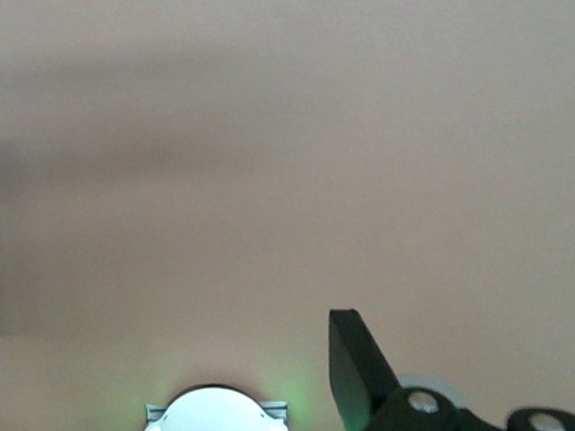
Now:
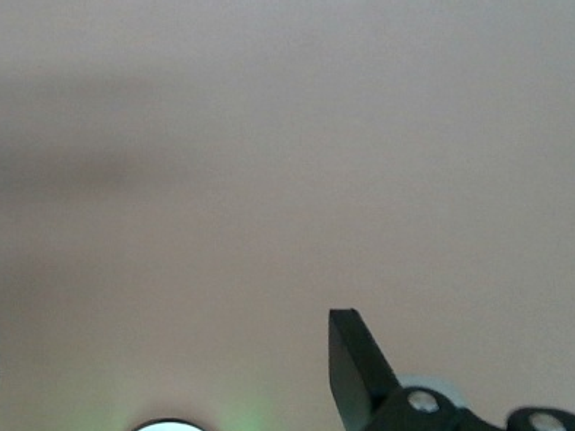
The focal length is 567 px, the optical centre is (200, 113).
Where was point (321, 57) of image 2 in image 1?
[344, 2]
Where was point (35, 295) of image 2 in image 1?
[69, 267]
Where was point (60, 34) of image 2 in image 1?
[68, 0]
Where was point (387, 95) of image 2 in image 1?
[419, 38]
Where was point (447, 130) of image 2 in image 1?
[489, 72]
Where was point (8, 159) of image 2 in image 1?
[28, 133]
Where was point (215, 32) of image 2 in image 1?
out of view
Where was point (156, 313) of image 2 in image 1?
[191, 280]
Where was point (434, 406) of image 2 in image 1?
on the gripper
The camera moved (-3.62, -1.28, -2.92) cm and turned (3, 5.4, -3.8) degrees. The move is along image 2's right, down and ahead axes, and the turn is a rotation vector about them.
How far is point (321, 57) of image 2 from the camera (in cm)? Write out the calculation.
Match in image 1: (344, 2)
Lens distortion: small
Corrected for the turn = (344, 2) rotated by (-3, -5.4, 3.8) degrees = (293, 42)
Parallax in x = 293 − 321 = -28 px
Pixels from centre = 293 − 200 = 93 px
Depth = (focal length × move right − pixels from centre × move ahead) ÷ parallax = (567 × (-3.62) − 93 × (-2.92)) ÷ (-28) = (-2052.54 − (-271.56)) ÷ (-28) = -1780.98 ÷ (-28) = 63.6 cm
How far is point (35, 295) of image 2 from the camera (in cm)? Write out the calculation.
Match in image 1: (69, 267)
Lens distortion: small
Corrected for the turn = (69, 267) rotated by (-3, -5.4, 3.8) degrees = (-3, 293)
Parallax in x = -3 − 35 = -38 px
Pixels from centre = -3 − 200 = -203 px
Depth = (focal length × move right − pixels from centre × move ahead) ÷ parallax = (567 × (-3.62) − (-203) × (-2.92)) ÷ (-38) = (-2052.54 − 592.76) ÷ (-38) = -2645.3 ÷ (-38) = 69.6 cm
